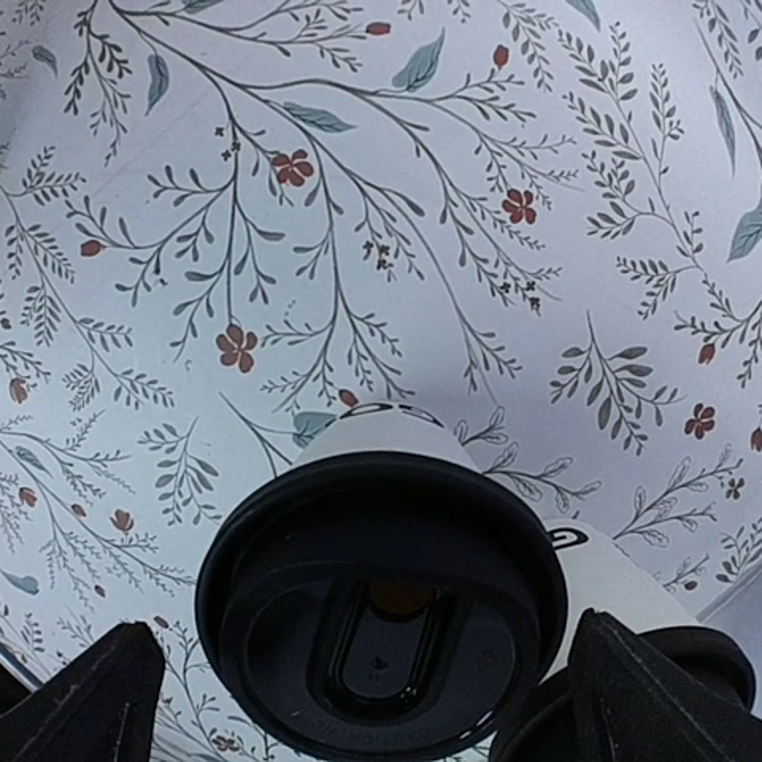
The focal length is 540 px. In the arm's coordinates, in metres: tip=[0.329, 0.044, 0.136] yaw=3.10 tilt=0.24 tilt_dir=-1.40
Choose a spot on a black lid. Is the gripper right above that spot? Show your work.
Black lid: at (381, 604)
Going straight down, the gripper lands at: (363, 623)
Error right in the picture ≈ 0.004 m
Error up in the picture ≈ 0.003 m
Picture right, in the arm's axes = (cos(yaw), sin(yaw)) = (cos(3.10), sin(3.10)) = (-0.999, 0.042)
Picture up, in the arm's axes = (-sin(yaw), cos(yaw)) = (-0.042, -0.999)
Move = error right × picture right + error up × picture up = 0.004 × (-0.999, 0.042) + 0.003 × (-0.042, -0.999) = (-0.004, -0.003) m
Goal = tip + move = (0.329, 0.044) + (-0.004, -0.003) = (0.325, 0.041) m
Distance to move = √((-0.004)² + (-0.003)²) = 0.005 m
Lined up (within 0.02 m)? 0.005 < 0.02, so yes
